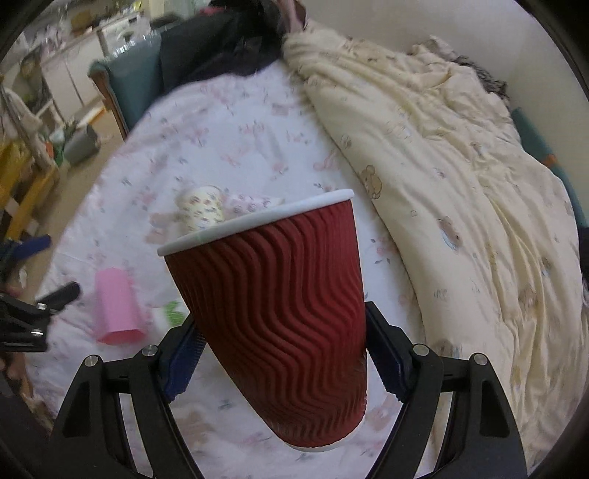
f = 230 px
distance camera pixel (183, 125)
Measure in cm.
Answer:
40.3 cm
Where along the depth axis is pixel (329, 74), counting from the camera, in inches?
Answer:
17.0 in
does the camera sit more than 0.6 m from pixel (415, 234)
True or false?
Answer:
false
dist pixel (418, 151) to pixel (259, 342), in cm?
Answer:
39.8 cm
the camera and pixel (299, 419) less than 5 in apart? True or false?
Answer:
true
